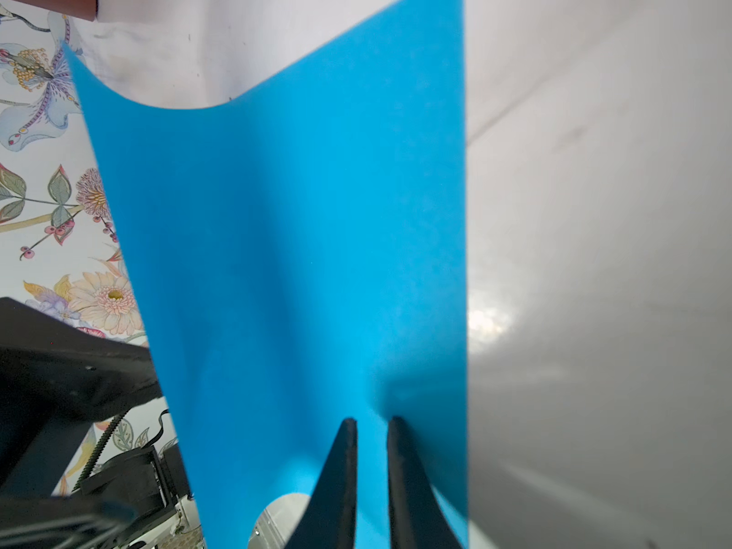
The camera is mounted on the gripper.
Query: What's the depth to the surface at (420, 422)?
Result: approx. 8.7 cm
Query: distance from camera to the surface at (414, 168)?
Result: approx. 6.0 cm
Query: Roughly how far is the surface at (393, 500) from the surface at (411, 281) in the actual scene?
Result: approx. 4.5 cm
